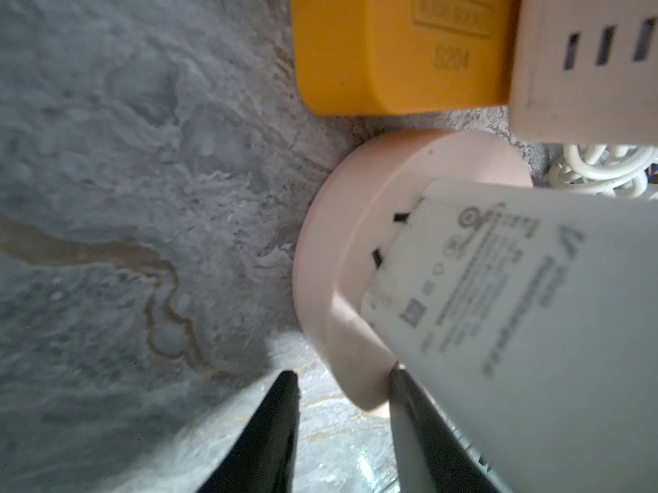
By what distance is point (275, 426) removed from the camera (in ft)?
0.262

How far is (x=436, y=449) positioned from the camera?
0.219 feet

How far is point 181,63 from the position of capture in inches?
2.41

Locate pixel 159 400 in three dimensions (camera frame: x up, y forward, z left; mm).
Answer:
(-41, 84, 48)

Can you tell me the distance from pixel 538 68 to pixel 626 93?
0.021 metres

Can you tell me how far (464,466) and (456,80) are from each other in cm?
8.6

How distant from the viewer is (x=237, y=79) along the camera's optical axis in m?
0.068

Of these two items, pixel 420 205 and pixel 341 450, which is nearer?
pixel 420 205

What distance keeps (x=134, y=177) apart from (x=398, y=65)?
0.206ft

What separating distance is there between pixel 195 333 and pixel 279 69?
73mm

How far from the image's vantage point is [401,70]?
0.193ft

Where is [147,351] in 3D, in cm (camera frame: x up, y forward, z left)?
(-2.6, 7.8, 4.8)

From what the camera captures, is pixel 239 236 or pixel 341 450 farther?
pixel 341 450

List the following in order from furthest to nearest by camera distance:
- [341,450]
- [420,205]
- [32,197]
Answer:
[341,450], [420,205], [32,197]

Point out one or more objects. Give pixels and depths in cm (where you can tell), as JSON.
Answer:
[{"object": "white plug", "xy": [555, 319]}, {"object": "cream USB block", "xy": [631, 64], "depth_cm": 5.6}]

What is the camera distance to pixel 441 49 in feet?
0.205

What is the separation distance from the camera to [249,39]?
67 mm

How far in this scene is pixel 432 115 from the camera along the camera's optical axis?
0.366ft
